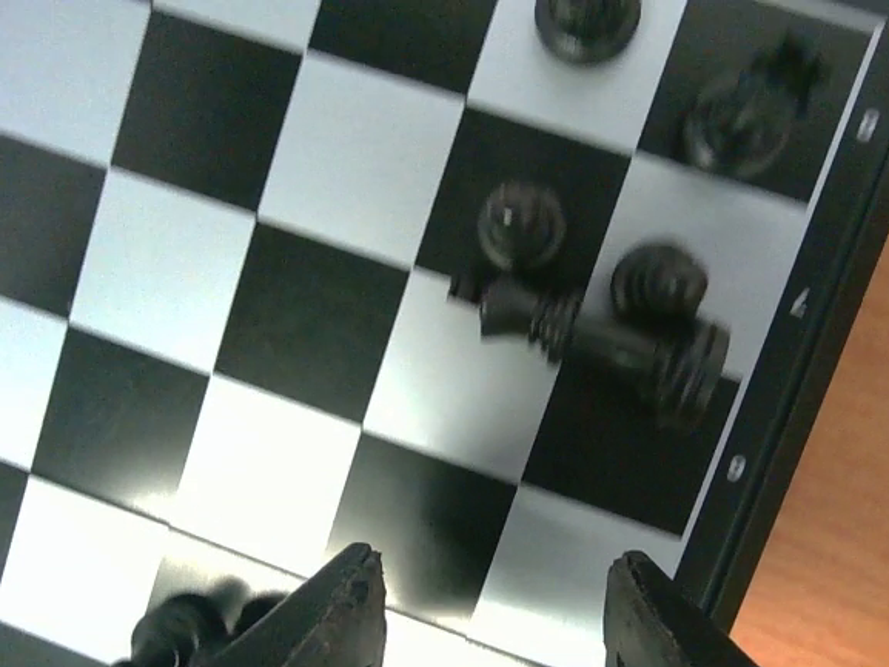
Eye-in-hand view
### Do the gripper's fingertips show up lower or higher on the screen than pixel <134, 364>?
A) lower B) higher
A

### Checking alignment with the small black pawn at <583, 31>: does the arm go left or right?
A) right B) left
A

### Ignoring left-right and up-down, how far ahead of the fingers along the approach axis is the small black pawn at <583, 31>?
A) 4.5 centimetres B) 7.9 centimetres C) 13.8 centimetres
A

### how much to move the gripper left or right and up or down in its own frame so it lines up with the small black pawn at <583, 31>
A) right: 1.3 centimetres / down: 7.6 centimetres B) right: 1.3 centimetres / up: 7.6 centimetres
B

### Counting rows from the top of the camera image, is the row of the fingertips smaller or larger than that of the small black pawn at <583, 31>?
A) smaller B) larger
B

